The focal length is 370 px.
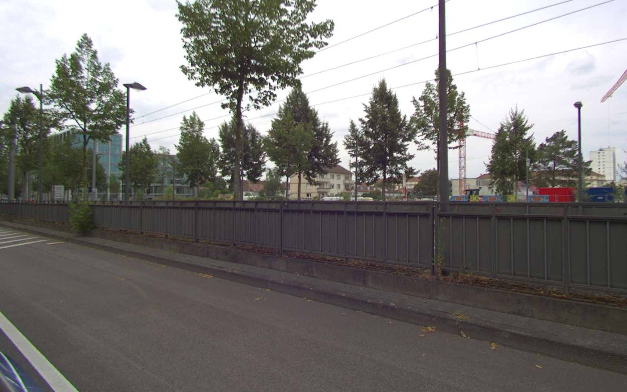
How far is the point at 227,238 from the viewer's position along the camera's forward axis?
7801 millimetres

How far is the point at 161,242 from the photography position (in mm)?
9277

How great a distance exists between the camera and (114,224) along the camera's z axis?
38.0ft

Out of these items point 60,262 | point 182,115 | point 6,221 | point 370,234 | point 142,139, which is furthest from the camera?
point 142,139

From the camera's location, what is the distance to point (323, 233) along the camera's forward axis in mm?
6063

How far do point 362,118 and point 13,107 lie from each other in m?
23.5

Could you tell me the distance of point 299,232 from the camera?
254 inches

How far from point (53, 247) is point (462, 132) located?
1621 centimetres

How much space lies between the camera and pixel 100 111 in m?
15.0

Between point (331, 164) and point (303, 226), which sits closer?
point (303, 226)

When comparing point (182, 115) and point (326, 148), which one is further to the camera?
point (326, 148)

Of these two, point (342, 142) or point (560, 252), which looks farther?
point (342, 142)

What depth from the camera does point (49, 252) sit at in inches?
396

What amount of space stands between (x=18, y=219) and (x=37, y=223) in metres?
4.21

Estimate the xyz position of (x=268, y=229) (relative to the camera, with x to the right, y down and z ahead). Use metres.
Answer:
(-0.83, 0.61, 6.94)

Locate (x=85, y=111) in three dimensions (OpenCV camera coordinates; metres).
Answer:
(-9.05, -3.28, 14.69)

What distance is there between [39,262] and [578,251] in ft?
32.6

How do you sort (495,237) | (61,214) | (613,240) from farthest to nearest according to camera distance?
(61,214), (495,237), (613,240)

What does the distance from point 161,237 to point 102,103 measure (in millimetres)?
8331

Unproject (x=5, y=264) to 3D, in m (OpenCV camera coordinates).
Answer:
(-6.68, 1.45, 8.10)

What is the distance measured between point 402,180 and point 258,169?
19.2 m

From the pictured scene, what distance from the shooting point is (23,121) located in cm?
2124

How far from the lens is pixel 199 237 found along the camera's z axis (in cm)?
842
